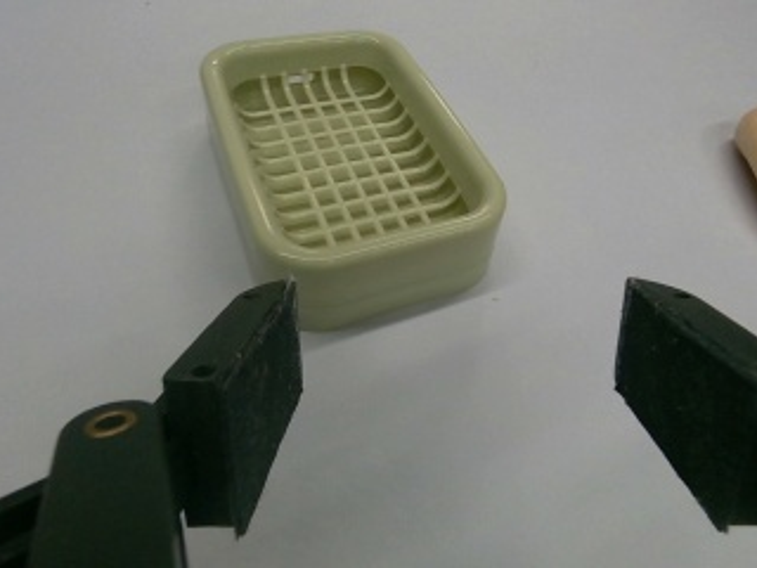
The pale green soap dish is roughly 9cm across.
